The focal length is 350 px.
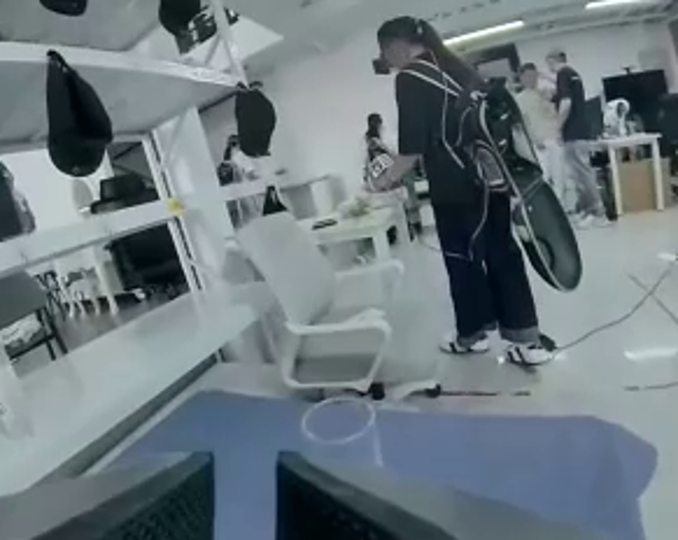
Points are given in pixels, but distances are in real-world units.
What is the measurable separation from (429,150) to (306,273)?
0.721m

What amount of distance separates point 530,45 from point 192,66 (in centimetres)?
540.3

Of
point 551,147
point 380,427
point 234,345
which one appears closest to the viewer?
point 380,427

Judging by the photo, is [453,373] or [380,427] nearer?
[380,427]

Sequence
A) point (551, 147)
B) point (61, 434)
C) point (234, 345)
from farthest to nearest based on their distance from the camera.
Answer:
point (551, 147), point (234, 345), point (61, 434)

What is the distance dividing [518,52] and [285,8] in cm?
339.3

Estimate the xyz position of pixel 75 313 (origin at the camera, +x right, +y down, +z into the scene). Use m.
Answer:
(-3.155, 0.517, 3.443)

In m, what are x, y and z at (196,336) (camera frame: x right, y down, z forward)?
(-0.423, 0.202, 0.983)

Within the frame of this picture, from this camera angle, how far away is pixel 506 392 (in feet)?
4.601

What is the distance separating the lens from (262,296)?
4.247 ft

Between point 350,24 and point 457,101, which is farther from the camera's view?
point 350,24

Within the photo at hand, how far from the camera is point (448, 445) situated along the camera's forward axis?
379mm

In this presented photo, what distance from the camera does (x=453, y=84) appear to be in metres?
1.354

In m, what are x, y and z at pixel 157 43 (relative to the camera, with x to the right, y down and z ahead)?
(-0.833, -1.152, 1.409)

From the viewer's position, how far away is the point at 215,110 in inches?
198.06

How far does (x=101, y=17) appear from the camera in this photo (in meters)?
1.006

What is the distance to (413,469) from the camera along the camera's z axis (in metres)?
0.355

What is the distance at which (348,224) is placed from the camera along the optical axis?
62.26 inches

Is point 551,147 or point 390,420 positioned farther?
point 551,147

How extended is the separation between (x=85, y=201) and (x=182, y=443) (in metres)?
3.927

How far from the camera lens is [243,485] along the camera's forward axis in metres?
0.363

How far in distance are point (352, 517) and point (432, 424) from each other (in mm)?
388

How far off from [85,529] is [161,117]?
5.361 ft
